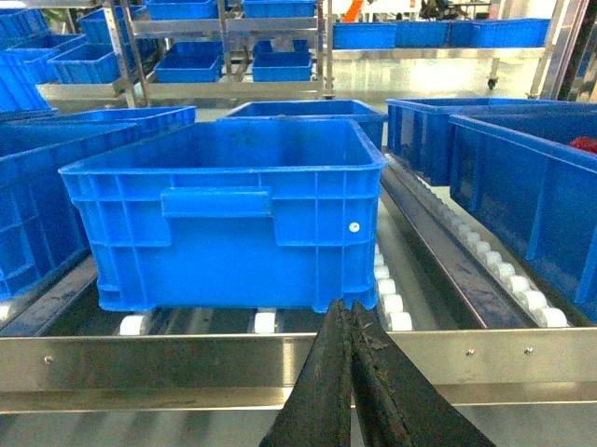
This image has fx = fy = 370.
Give the 3D distance separating pixel (19, 221) and pixel (311, 312).
It comes to 36.7 cm.
Say which is nearer to the lens: pixel (19, 221) or pixel (103, 179).
Pixel (103, 179), I think.
When you look at this picture and think about how far things are from the camera, which would you say is nearer, pixel (156, 342) or pixel (311, 312)?
It's pixel (156, 342).
